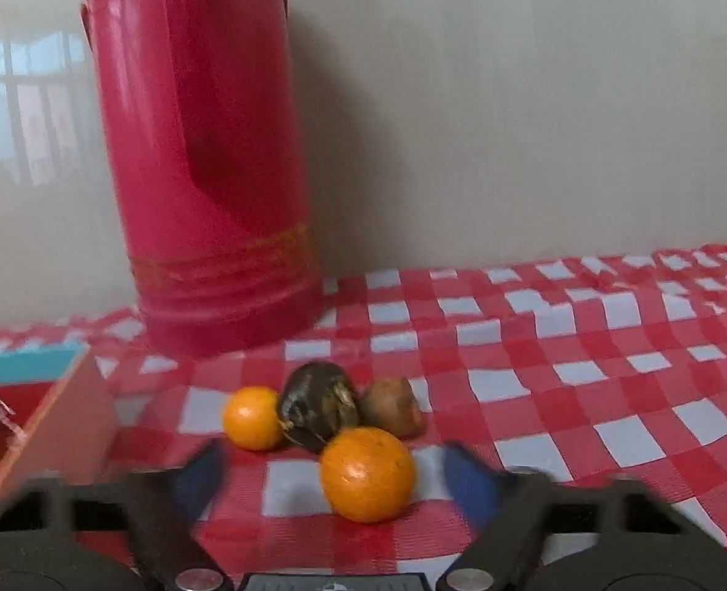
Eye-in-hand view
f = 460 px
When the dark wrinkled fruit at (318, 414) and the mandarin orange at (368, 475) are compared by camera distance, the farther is the dark wrinkled fruit.
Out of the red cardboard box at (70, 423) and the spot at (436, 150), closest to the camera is the red cardboard box at (70, 423).
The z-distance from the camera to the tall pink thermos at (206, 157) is 9.9 inches.
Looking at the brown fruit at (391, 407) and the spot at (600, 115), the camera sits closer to the brown fruit at (391, 407).
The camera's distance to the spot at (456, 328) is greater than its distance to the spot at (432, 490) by 4.3 inches.
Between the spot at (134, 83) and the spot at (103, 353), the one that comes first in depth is the spot at (134, 83).
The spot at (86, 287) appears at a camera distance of 17.5 inches.
